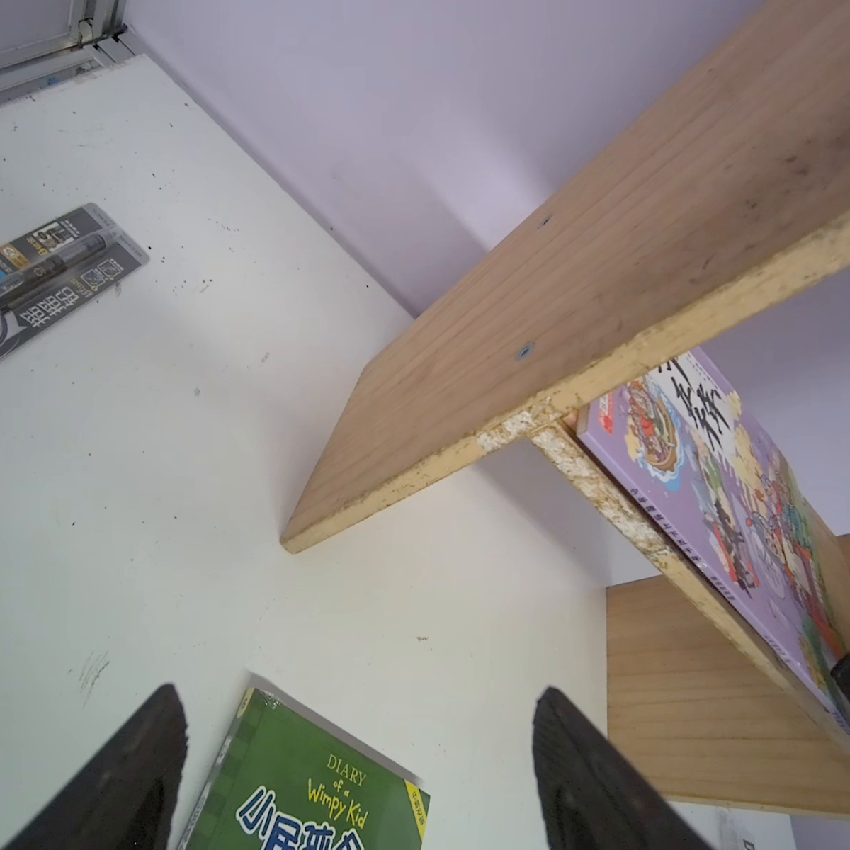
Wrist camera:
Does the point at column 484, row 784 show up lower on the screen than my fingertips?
yep
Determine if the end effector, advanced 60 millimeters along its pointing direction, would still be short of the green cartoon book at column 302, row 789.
yep
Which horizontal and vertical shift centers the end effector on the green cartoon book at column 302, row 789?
34 millimeters left / 212 millimeters down
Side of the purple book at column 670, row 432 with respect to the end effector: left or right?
right
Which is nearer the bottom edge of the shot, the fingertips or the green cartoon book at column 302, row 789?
the green cartoon book at column 302, row 789
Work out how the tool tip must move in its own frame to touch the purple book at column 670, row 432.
163 millimeters right / 23 millimeters down / 161 millimeters forward
